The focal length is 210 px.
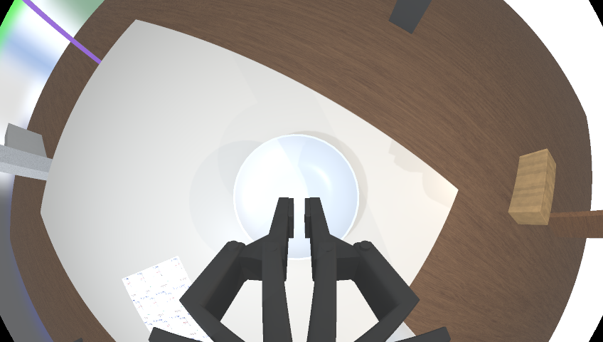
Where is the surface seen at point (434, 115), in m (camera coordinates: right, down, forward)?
(0.804, -0.336, 1.045)

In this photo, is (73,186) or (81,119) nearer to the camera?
(73,186)

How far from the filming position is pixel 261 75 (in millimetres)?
371

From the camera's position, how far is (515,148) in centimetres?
101.3

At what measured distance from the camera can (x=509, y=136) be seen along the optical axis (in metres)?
1.027

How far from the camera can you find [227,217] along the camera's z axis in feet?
1.090

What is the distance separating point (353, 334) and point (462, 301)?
1229 millimetres

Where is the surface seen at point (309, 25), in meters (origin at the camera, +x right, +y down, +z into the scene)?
(0.054, -0.964, 1.145)

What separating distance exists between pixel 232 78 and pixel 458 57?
170.1 cm

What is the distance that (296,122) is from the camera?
1.166 ft

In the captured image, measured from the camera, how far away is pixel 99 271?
0.309 m

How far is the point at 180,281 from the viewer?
313mm

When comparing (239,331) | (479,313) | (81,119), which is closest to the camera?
(239,331)

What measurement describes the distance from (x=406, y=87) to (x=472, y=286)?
1351 millimetres

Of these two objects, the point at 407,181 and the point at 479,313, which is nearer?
the point at 407,181

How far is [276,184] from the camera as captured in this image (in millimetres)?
336

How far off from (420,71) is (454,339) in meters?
1.855
